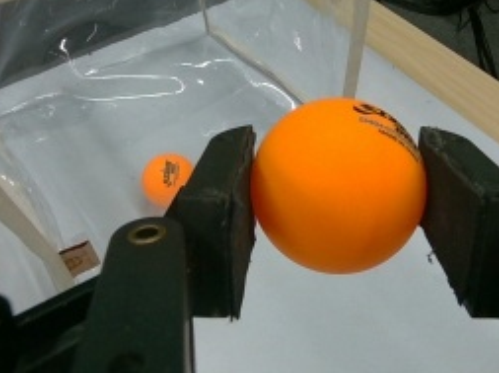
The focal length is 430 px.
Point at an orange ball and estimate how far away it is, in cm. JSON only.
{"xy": [338, 188], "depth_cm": 7.6}
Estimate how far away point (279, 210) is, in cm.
8.3
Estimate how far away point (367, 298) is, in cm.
29.5
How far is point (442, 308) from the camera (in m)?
0.293
